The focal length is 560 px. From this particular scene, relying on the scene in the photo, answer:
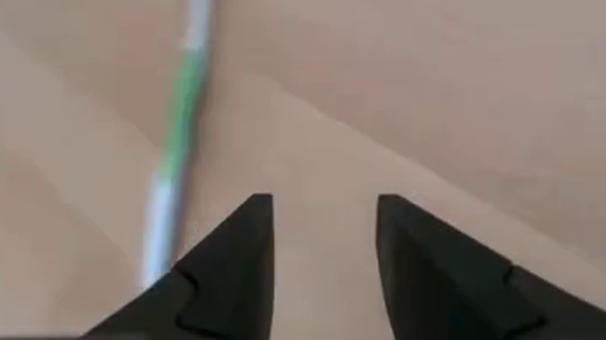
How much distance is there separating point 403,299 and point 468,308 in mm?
25

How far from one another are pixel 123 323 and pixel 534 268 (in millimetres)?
148

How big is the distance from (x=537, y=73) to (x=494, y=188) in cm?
4.2

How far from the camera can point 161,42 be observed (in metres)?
0.25

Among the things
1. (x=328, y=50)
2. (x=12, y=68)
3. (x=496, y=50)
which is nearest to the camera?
(x=496, y=50)

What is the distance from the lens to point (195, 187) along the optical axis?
227 mm

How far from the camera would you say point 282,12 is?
8.99 inches

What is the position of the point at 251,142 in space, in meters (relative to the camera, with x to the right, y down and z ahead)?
(-0.021, -0.011, 0.222)

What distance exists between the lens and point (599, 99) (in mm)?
181

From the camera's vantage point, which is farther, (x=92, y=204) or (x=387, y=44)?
(x=92, y=204)

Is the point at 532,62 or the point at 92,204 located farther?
the point at 92,204

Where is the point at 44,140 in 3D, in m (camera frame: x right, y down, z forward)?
(-0.124, -0.014, 0.261)

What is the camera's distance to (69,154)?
25.3 cm

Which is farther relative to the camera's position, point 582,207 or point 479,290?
point 582,207

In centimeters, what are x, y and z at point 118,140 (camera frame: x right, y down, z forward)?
(-8.2, -1.3, 24.5)

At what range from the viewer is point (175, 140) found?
0.23 meters

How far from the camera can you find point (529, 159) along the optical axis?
0.18m

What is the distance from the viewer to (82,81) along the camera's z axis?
0.26m

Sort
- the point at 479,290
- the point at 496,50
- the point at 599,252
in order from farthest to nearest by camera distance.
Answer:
the point at 496,50
the point at 599,252
the point at 479,290

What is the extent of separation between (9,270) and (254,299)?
0.22m

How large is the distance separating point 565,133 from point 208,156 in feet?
0.43

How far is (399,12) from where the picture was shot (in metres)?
0.21

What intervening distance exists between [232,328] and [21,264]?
8.84 inches
